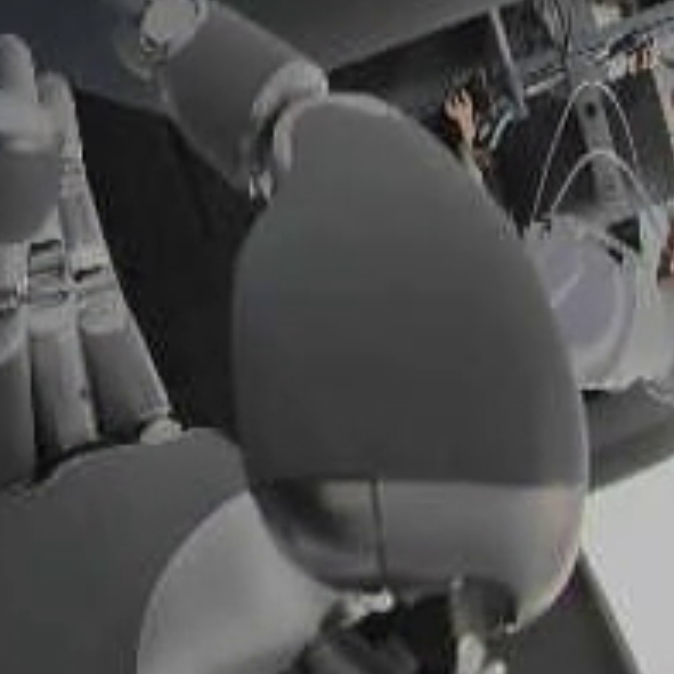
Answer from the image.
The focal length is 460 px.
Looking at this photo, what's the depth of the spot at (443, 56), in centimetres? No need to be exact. 148 cm
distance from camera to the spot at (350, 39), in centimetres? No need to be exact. 57 cm
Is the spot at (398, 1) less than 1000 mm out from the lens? yes
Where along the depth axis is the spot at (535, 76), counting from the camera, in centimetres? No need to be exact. 122 cm
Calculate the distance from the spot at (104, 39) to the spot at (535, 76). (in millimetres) 1257 mm
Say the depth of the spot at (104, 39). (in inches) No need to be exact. 12 in
